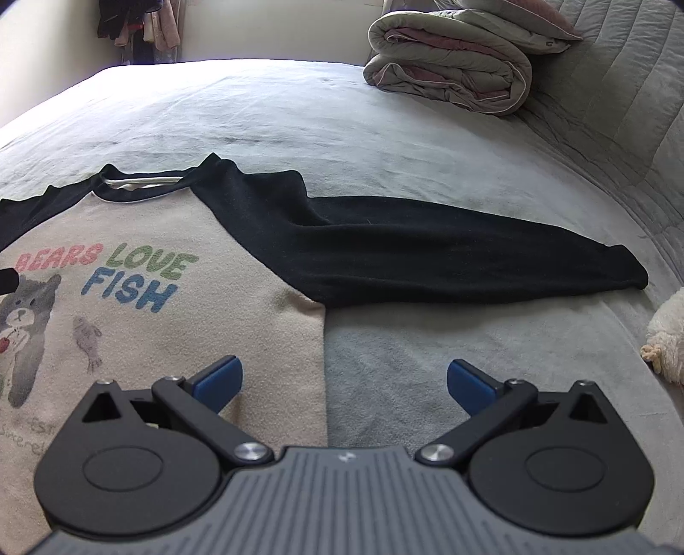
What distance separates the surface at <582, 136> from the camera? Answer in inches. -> roughly 23 in
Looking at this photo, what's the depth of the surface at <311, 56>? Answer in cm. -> roughly 192 cm
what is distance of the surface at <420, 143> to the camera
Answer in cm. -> roughly 46 cm
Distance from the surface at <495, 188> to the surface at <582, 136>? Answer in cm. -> roughly 51 cm
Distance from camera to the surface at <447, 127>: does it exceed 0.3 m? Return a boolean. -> true
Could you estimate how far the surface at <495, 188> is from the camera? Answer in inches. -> roughly 15 in
